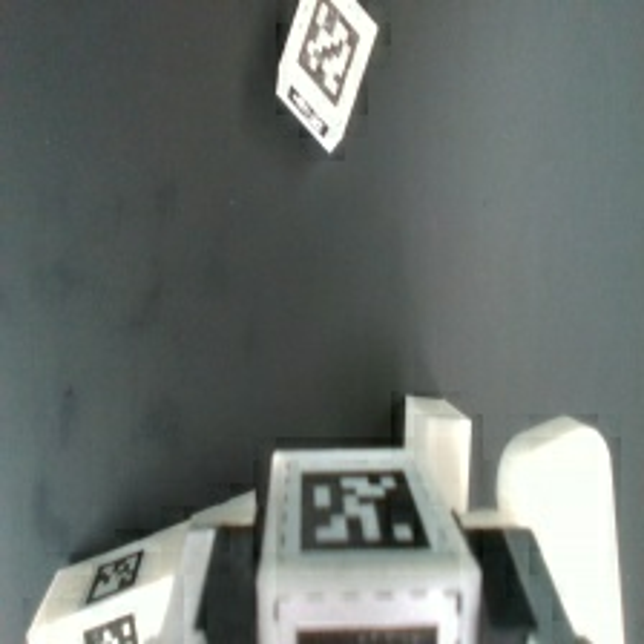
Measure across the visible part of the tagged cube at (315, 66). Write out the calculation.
Physical size ~ 3.2 cm
Opposite edges: (282, 56), (358, 81)
Size in the image = sqrt((358 - 282)**2 + (81 - 56)**2) = 80 px
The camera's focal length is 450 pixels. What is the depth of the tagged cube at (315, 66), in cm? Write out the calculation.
Depth = focal length * physical size / size in the image = 450 * 3.2 / 80 = 18.0 cm
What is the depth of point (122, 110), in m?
0.204
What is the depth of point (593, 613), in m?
0.147
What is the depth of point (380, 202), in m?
0.224
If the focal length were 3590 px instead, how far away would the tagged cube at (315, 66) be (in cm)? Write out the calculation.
Depth = focal length * physical size / size in the image = 3590 * 3.2 / 80 = 143.6 cm
